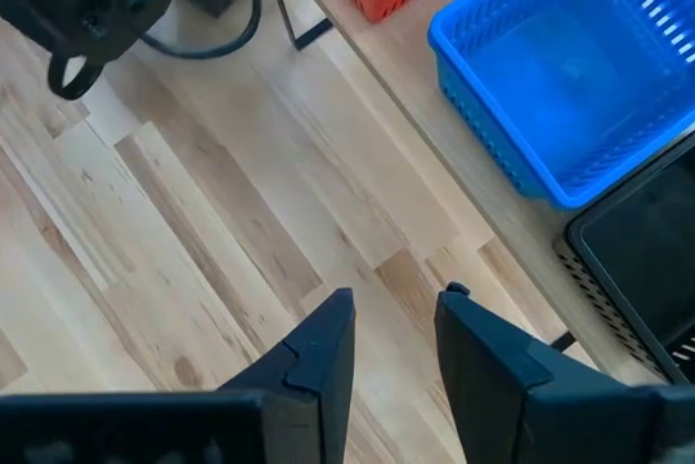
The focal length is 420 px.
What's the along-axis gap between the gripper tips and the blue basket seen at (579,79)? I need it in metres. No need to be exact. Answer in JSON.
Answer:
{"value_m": 0.18}
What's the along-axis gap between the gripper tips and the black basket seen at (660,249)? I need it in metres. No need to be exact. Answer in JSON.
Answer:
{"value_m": 0.14}
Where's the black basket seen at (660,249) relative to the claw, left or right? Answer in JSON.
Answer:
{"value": "right"}
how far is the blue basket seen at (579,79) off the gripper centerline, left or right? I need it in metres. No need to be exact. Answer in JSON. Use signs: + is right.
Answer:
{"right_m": 0.13}
